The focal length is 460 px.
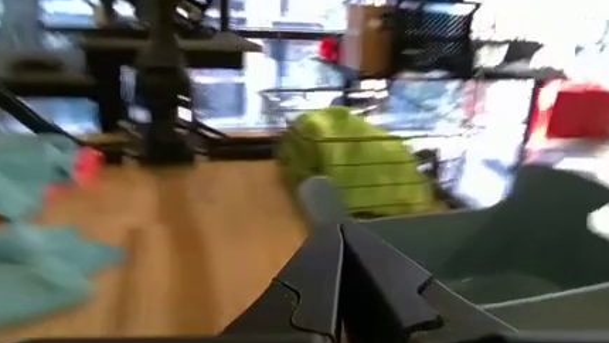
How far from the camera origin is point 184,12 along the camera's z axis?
0.474 metres

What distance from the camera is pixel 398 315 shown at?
0.065 metres

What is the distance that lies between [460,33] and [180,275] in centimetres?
231.5

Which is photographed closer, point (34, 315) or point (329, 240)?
point (329, 240)

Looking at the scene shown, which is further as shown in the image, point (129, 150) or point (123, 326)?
point (129, 150)

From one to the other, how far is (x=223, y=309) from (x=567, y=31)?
13.725 feet

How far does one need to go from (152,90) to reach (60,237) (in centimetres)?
29.5

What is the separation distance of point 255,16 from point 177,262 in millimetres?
3463

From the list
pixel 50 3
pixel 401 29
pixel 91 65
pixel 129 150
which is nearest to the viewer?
pixel 129 150

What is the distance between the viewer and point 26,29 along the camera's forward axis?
2597 mm

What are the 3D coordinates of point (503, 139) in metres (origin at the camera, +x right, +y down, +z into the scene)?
(1.543, -0.248, 3.564)

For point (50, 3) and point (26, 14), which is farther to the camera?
point (50, 3)

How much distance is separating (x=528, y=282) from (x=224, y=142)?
53.2 centimetres

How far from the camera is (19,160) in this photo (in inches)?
23.18

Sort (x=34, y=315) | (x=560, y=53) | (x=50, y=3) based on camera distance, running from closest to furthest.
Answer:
(x=34, y=315), (x=50, y=3), (x=560, y=53)

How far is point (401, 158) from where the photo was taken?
0.591m

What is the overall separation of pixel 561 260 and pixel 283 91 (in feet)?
11.127

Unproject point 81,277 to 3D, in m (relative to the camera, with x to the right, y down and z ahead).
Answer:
(-0.199, 0.094, 0.408)

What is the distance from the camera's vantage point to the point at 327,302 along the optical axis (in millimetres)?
67

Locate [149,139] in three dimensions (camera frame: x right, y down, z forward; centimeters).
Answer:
(-24.4, -5.0, 71.9)

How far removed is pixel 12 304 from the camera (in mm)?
363

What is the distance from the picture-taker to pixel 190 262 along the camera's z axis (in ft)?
1.512

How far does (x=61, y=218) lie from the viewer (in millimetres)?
532
